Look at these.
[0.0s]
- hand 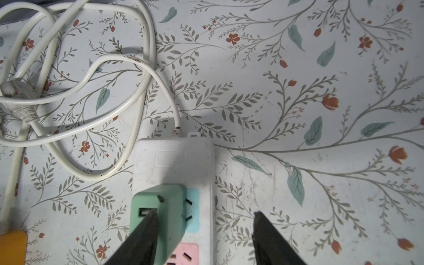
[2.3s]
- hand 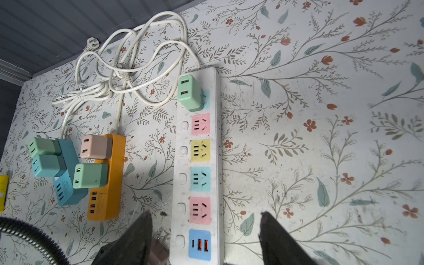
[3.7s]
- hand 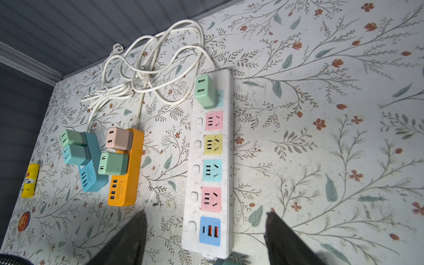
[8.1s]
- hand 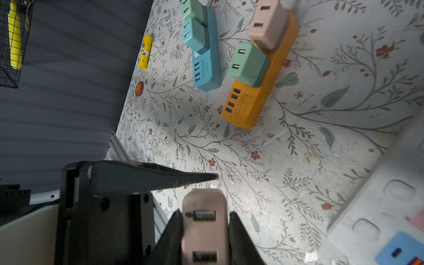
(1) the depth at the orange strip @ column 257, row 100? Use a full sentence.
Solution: The camera sees the orange strip @ column 257, row 100 at a depth of 23.3 cm.
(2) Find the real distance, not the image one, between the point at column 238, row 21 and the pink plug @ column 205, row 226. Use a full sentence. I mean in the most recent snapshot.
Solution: The distance of the point at column 238, row 21 from the pink plug @ column 205, row 226 is about 33.2 cm.
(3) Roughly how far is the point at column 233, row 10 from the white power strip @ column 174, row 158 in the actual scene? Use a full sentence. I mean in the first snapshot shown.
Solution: The distance from the point at column 233, row 10 to the white power strip @ column 174, row 158 is 18.4 cm.
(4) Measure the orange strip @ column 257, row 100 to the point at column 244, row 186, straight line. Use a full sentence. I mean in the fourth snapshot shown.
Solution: Going straight from the orange strip @ column 257, row 100 to the point at column 244, row 186 covers 12.9 cm.
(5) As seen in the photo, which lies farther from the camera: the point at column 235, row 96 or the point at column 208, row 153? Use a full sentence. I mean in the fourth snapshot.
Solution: Between the point at column 235, row 96 and the point at column 208, row 153, the more distant from the lens is the point at column 208, row 153.
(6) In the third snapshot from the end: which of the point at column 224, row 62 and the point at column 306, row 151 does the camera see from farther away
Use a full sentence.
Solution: Between the point at column 306, row 151 and the point at column 224, row 62, the one that lies farther from the camera is the point at column 224, row 62.
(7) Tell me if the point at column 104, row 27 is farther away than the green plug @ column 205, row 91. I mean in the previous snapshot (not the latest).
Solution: yes
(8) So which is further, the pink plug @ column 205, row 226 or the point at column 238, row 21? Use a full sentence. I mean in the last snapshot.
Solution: Seen from the camera, of the pink plug @ column 205, row 226 and the point at column 238, row 21 the further one is the point at column 238, row 21.
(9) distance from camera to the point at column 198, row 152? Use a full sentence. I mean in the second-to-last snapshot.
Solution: The distance from the camera to the point at column 198, row 152 is 28.6 cm.
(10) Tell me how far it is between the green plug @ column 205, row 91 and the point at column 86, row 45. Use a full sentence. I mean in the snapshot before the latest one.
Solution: The green plug @ column 205, row 91 and the point at column 86, row 45 are 57.4 cm apart.
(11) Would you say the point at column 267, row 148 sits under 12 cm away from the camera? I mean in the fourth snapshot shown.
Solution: no
